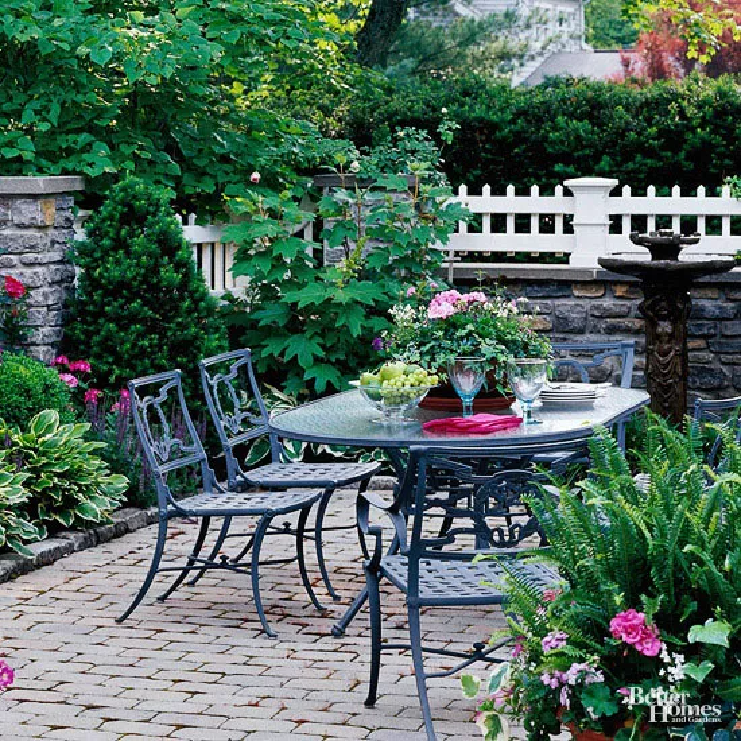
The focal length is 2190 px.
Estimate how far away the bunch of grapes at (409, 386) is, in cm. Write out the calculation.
Edge pixels: (379, 372), (437, 383)
Actual size ≈ 21.9 cm
Size in the image = √((437 - 379)² + (383 - 372)²) = 59 px
Distance = focal length × actual size / size in the image = 2190 × 21.9 / 59 = 812.9 cm
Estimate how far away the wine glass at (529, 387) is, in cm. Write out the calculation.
Edge pixels: (527, 358), (527, 424)
Actual size ≈ 24.7 cm
Size in the image = 424 - 358 = 66 px
Distance = focal length × actual size / size in the image = 2190 × 24.7 / 66 = 819.6 cm
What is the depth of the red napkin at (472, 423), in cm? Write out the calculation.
Edge pixels: (423, 424), (521, 424)
Actual size ≈ 35.4 cm
Size in the image = 521 - 423 = 98 px
Distance = focal length × actual size / size in the image = 2190 × 35.4 / 98 = 791.1 cm
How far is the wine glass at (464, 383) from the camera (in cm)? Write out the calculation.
Edge pixels: (467, 357), (465, 416)
Actual size ≈ 22.3 cm
Size in the image = √((467 - 465)² + (416 - 357)²) = 59 px
Distance = focal length × actual size / size in the image = 2190 × 22.3 / 59 = 827.7 cm
